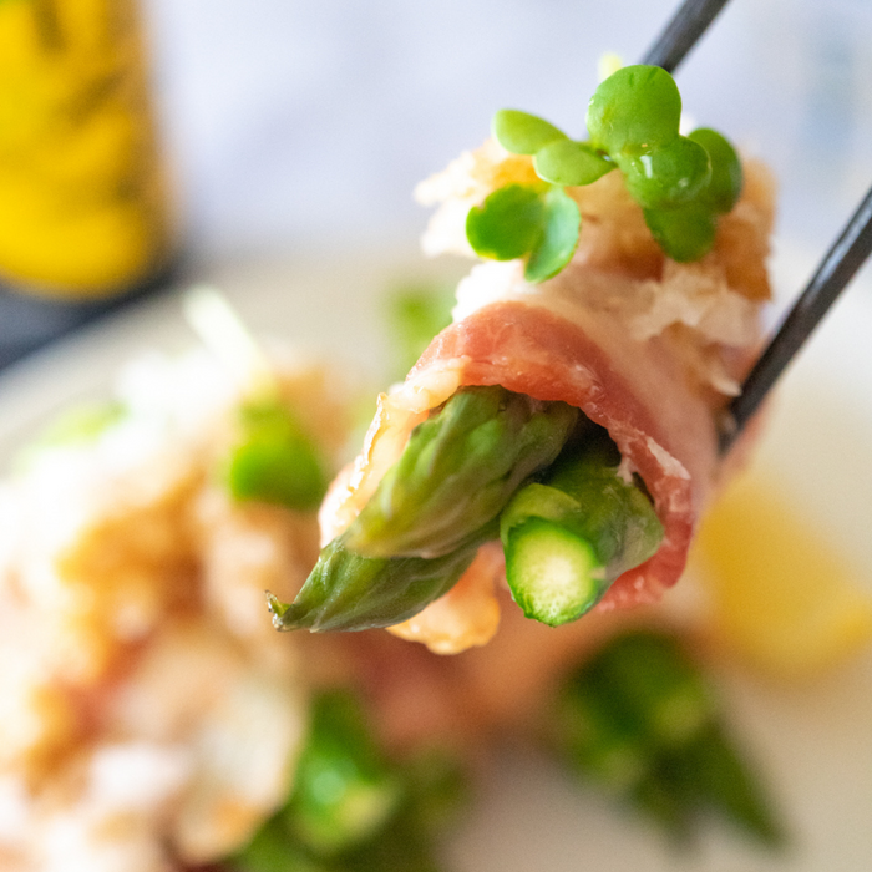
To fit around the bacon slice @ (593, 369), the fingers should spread 3 centimetres.
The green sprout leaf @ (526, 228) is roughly 1 centimetre across.
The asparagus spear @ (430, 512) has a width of 1 centimetre.
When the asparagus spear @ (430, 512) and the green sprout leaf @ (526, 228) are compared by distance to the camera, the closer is the asparagus spear.
